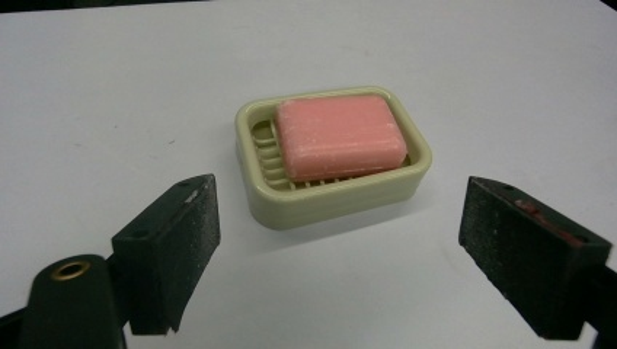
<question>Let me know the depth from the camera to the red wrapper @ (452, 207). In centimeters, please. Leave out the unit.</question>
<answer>not visible</answer>
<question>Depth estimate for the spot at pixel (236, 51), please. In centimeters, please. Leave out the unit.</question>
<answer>29.5</answer>
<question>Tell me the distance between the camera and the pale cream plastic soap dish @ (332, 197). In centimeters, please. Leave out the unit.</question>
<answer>18.9</answer>
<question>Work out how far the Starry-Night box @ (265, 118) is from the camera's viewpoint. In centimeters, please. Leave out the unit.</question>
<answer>not in frame</answer>
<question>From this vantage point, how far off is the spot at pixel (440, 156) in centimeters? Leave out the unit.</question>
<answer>25.2</answer>
